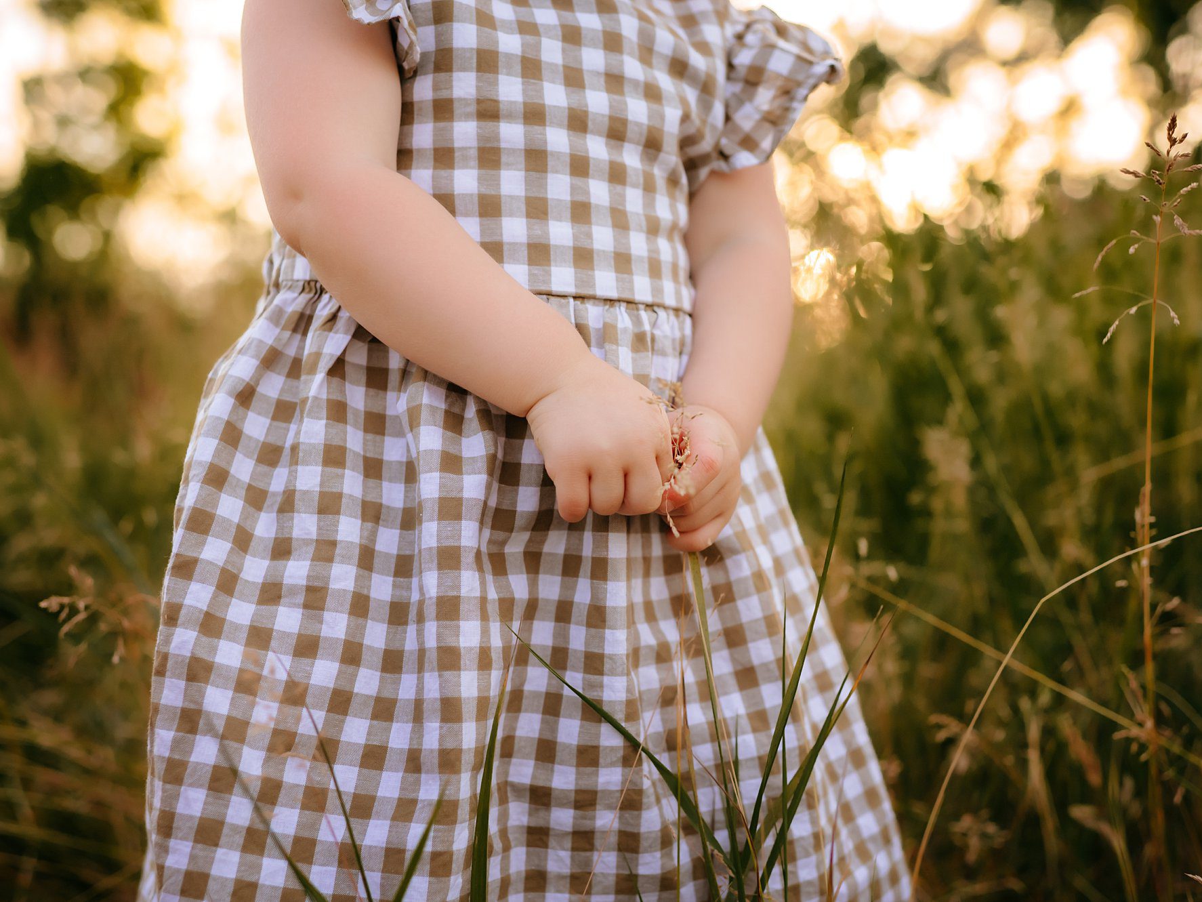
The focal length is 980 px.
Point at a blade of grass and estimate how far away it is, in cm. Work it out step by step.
Location: (801, 656)
Endpoints: (752, 835), (847, 439)
Apparent size = √((847 - 752)² + (835 - 439)²) = 407 px
Real size ≈ 15.0 cm
Depth = focal length · real size / apparent size = 980 · 15.0 / 407 = 36.1 cm
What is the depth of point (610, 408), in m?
0.390
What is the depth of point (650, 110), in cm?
47.0
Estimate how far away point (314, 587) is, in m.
0.404
